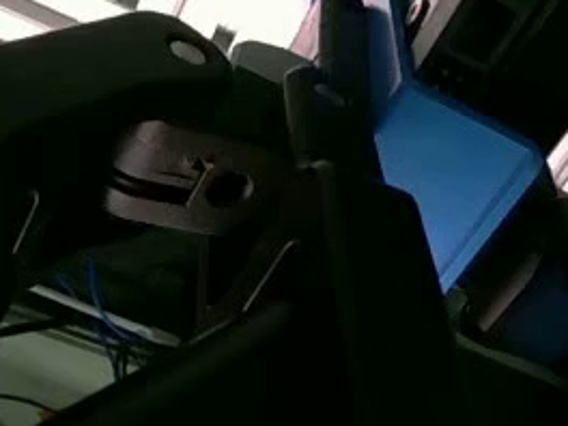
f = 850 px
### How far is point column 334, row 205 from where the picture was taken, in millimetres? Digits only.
91

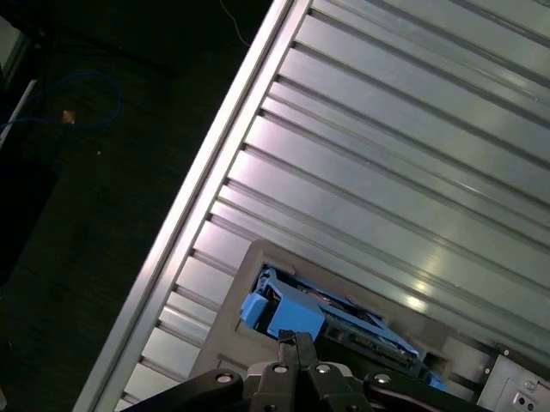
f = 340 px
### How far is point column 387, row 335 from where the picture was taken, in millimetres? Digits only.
224

